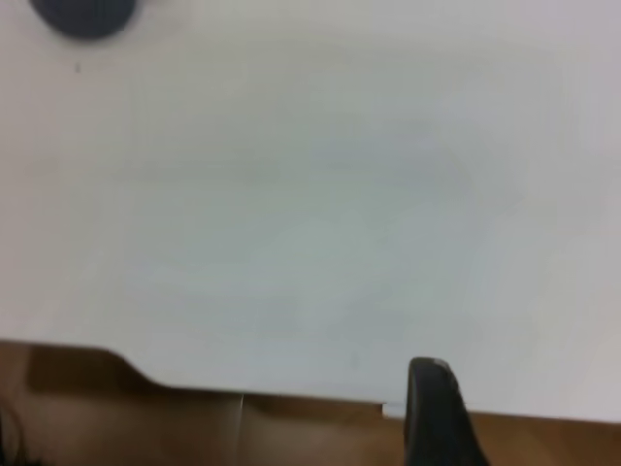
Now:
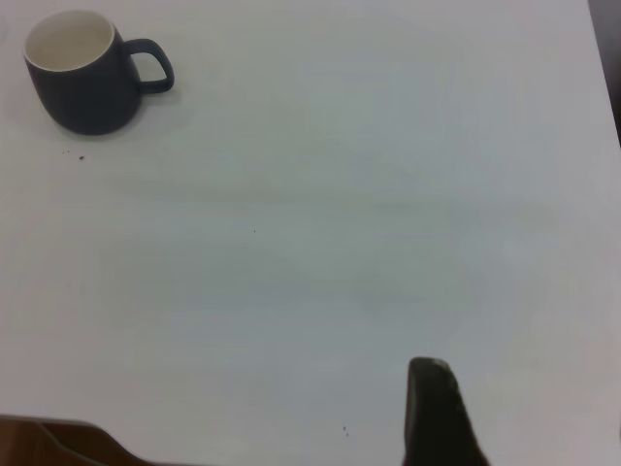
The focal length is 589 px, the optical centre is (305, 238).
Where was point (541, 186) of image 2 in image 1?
[569, 101]
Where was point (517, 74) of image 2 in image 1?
out of view
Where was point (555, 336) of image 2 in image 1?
[568, 263]
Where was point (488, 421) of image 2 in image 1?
[495, 348]
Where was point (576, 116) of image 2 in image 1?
[613, 18]
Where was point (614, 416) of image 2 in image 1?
[620, 344]
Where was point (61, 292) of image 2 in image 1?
[68, 217]
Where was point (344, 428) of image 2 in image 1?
[354, 354]
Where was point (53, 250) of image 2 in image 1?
[56, 173]
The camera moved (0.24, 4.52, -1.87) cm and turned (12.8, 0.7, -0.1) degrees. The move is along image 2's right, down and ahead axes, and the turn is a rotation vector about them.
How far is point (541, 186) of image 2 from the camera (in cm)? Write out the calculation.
Match in image 1: (569, 101)
Lens distortion: small
Without the rotation = (569, 101) rotated by (-12.8, -0.7, 0.1) degrees = (554, 236)
Shift in y = 236 - 186 = 50 px
Pixels from centre = 236 - 238 = -2 px
Depth = (focal length · move down - pixels from centre · move ahead) / shift = (589 · 4.52 - (-2) · (-1.87)) / 50 = (2662.28 - 3.74) / 50 = 2658.54 / 50 = 53.2 cm
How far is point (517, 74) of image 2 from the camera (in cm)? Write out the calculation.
Match in image 1: out of view, so can't triangulate
Estimated depth ≈ 59.9 cm
